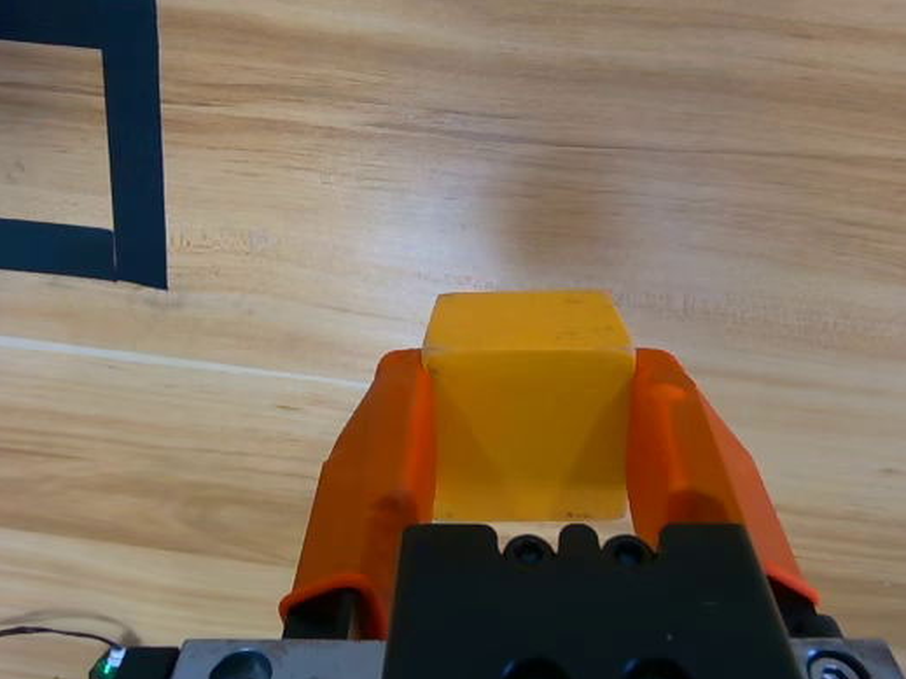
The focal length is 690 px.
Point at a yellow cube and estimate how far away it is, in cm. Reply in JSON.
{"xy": [529, 366], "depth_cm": 13.2}
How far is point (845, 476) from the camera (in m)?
0.264
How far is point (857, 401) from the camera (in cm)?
25.4
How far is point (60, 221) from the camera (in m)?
0.252
